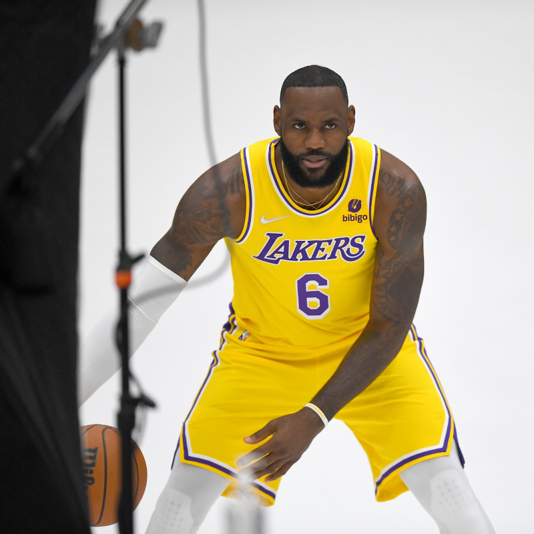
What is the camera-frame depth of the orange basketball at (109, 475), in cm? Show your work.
Edge pixels: (100, 424), (112, 524)
Real span across the line of sight ≈ 23.9 cm
Span in pixels = sqrt((112 - 100)^2 + (524 - 424)^2) = 101 px
Focal length ≈ 4650 px
Depth = focal length * real span / span in pixels = 4650 * 23.9 / 101 = 1100.3 cm
